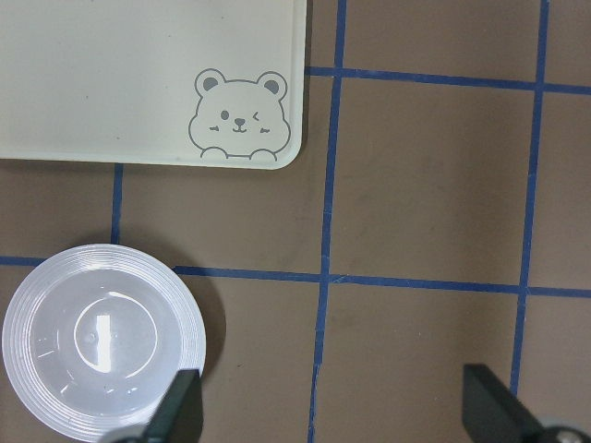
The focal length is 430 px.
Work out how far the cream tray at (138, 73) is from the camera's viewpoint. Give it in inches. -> 19.3in.
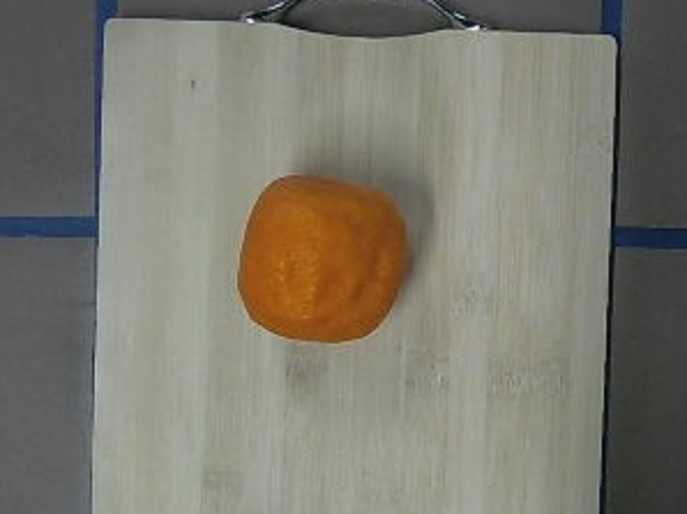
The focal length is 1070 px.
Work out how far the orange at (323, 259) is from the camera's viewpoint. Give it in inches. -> 17.6in.
